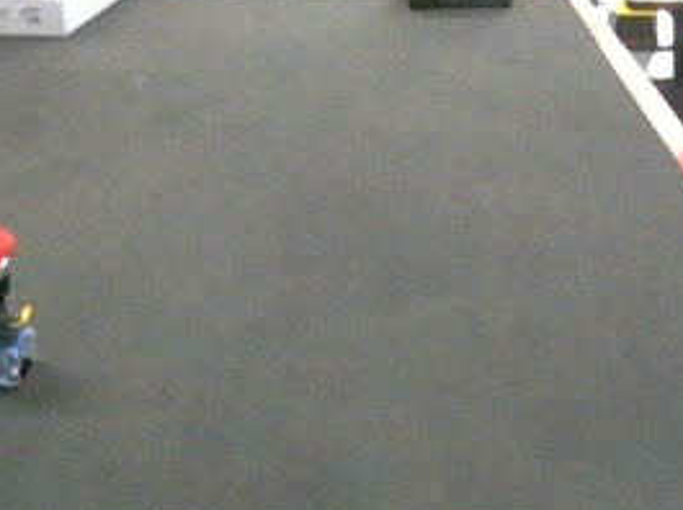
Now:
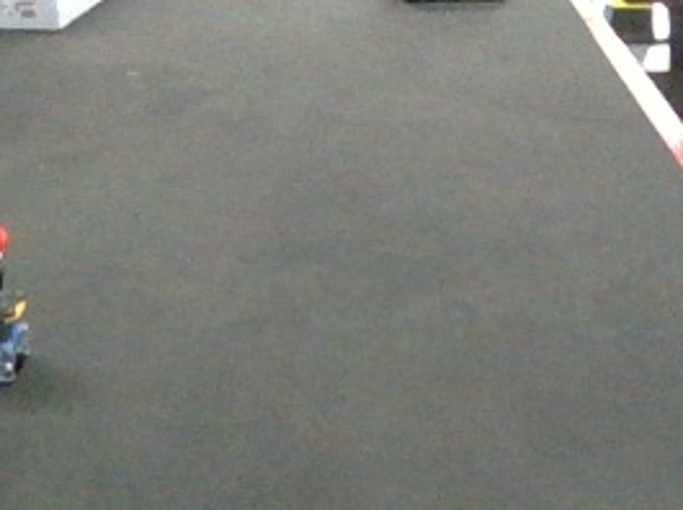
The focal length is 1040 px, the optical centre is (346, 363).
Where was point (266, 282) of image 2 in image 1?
[271, 287]
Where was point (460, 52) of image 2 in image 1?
[464, 59]
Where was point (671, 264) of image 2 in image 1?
[674, 270]
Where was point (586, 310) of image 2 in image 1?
[589, 316]
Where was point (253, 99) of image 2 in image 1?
[258, 105]
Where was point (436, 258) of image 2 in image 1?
[440, 264]
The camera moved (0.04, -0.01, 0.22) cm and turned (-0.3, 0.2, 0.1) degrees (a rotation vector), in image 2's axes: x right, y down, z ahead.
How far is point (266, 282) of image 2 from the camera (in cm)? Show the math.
In image 1: (271, 287)
Lens distortion: small
Corrected for the turn = (271, 287) rotated by (0.3, -0.2, -0.1) degrees = (267, 282)
Shift in x = 267 - 266 = 1 px, too small to triangulate
Depth by eye ≈ 65.0 cm
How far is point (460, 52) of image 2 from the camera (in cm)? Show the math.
In image 1: (464, 59)
Lens distortion: small
Corrected for the turn = (464, 59) rotated by (0.3, -0.2, -0.1) degrees = (460, 53)
Shift in y = 53 - 52 = 1 px, too small to triangulate
Depth by eye ≈ 112.1 cm
